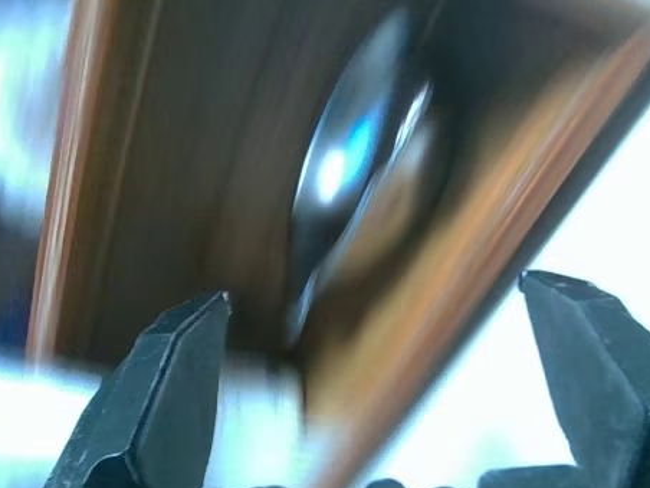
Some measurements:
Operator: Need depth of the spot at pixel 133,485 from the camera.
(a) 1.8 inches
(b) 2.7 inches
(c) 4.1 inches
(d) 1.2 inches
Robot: (b) 2.7 inches
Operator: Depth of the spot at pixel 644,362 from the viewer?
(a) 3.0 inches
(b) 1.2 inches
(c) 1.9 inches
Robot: (a) 3.0 inches
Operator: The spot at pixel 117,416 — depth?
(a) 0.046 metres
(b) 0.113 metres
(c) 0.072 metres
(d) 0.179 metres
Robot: (c) 0.072 metres
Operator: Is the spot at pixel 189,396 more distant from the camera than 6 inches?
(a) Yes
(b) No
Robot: (b) No
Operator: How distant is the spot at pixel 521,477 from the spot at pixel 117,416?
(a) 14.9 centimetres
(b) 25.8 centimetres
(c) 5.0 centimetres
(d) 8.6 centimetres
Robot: (c) 5.0 centimetres
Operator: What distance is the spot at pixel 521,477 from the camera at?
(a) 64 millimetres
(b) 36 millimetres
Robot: (a) 64 millimetres
